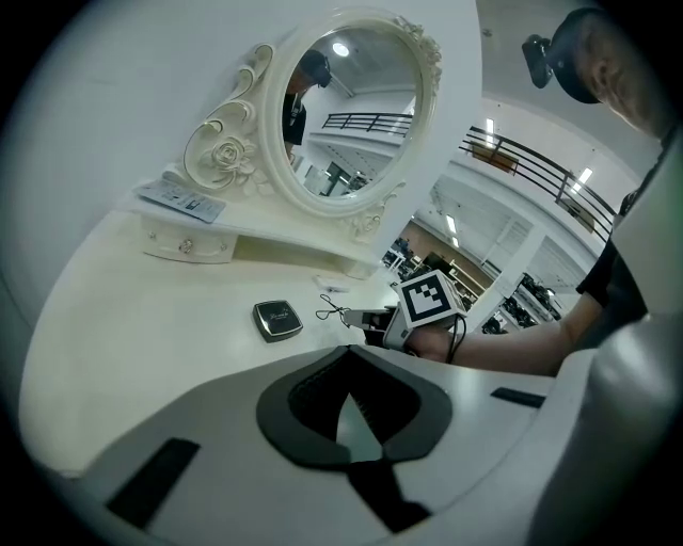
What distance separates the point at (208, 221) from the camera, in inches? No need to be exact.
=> 8 inches
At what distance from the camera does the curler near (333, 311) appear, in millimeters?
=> 362 millimeters
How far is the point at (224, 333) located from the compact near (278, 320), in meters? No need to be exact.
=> 0.08 meters
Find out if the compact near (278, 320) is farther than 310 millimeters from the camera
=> no
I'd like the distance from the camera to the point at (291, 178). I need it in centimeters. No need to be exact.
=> 35 centimeters
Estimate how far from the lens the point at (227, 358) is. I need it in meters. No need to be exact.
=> 0.16 meters
